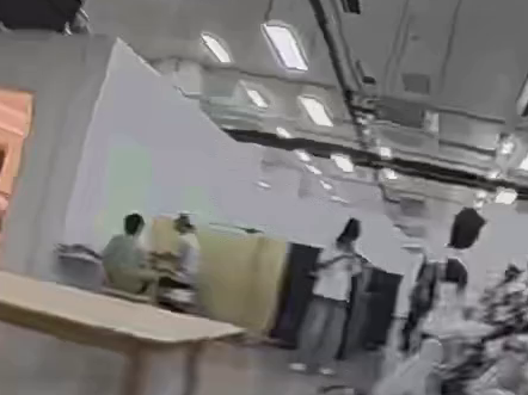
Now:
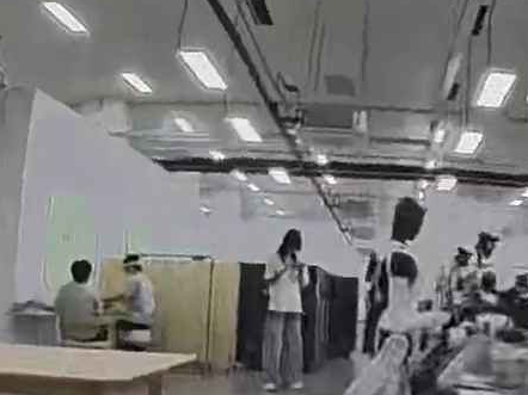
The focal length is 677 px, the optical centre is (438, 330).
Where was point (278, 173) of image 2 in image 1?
[341, 160]
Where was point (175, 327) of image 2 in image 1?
[216, 293]
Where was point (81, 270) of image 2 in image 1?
[134, 223]
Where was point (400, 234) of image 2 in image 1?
[457, 241]
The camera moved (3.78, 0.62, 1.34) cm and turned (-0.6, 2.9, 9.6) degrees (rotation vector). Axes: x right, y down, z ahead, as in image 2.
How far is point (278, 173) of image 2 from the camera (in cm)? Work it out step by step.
In image 1: (341, 160)
Lens distortion: too large to triangulate
Depth by eye ≈ 842.1 cm
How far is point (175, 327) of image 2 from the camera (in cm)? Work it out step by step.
In image 1: (216, 293)
Lens distortion: too large to triangulate
Depth by eye ≈ 754.7 cm
